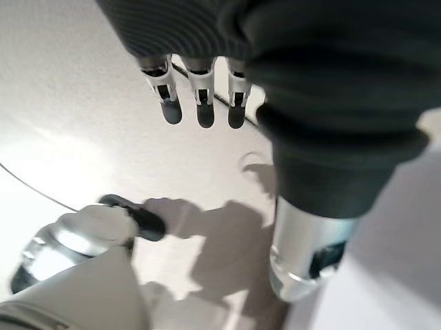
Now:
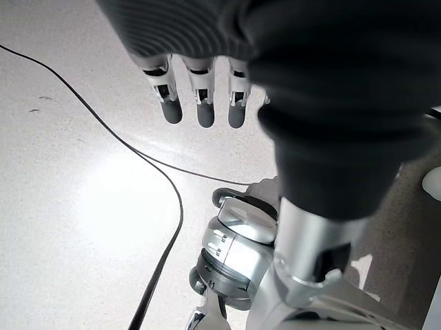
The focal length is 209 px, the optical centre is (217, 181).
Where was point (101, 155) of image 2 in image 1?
out of view
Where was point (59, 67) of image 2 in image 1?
out of view
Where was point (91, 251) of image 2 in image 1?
out of view
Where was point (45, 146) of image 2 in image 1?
out of view
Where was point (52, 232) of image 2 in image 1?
out of view
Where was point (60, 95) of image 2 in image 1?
out of view
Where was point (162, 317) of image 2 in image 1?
out of view
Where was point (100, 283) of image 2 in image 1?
out of view
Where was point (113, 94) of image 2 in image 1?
out of view
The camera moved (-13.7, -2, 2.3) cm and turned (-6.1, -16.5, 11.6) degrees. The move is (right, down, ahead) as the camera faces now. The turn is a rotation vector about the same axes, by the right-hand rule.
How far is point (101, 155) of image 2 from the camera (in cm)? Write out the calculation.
In image 1: out of view, so can't triangulate
Depth by eye ≈ 62.3 cm
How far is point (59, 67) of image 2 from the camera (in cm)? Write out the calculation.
In image 1: out of view, so can't triangulate
Depth by eye ≈ 63.9 cm
